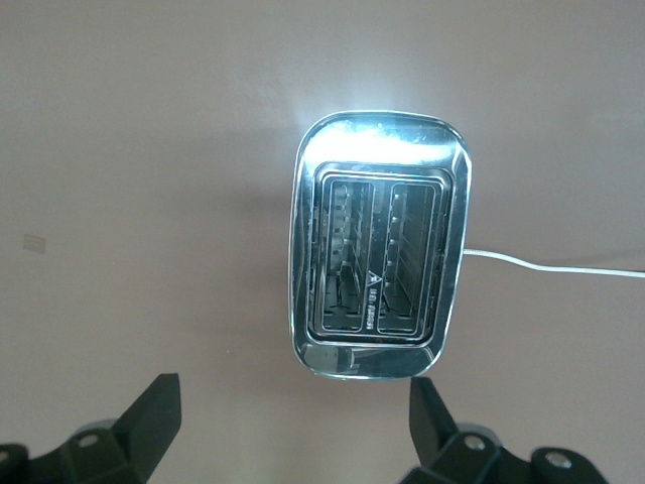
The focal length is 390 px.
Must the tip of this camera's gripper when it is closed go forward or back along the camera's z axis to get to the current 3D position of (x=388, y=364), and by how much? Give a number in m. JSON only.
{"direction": "forward", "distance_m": 0.207}

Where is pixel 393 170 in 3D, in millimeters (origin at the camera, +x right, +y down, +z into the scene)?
(57, -61, 327)

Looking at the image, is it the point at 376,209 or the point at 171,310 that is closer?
the point at 376,209

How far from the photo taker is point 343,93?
1.587 ft

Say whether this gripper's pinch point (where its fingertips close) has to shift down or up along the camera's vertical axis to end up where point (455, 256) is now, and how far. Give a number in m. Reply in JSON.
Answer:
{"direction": "up", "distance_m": 0.048}

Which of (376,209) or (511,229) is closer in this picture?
(376,209)

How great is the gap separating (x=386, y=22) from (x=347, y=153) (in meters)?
0.243

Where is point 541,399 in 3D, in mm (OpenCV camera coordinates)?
(333, 240, 594)

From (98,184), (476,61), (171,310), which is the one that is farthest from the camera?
(171,310)

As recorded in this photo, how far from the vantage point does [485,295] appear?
551mm

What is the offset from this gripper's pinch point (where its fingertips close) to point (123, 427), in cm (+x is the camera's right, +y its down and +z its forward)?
(-4.8, -0.6, -5.1)

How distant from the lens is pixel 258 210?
1.704ft

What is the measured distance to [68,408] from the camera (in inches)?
23.39

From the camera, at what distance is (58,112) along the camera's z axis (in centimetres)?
48.8

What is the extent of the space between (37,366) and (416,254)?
58.2 cm

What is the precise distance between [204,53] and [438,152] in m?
0.324

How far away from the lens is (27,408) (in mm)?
594

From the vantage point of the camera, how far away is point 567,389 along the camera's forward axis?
590 millimetres

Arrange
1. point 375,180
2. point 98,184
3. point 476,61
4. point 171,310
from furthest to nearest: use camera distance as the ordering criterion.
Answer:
point 171,310 → point 98,184 → point 476,61 → point 375,180

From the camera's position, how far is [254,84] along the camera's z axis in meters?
0.481

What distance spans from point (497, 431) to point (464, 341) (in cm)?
17.1

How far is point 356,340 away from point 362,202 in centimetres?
12.9

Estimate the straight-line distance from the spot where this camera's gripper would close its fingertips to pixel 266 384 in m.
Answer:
0.455

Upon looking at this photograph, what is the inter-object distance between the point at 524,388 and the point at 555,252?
216 millimetres

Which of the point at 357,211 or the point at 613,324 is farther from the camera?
the point at 613,324

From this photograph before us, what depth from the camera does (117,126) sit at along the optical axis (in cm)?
49.2

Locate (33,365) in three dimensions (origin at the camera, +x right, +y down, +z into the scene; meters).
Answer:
(-0.434, 0.182, 0.575)
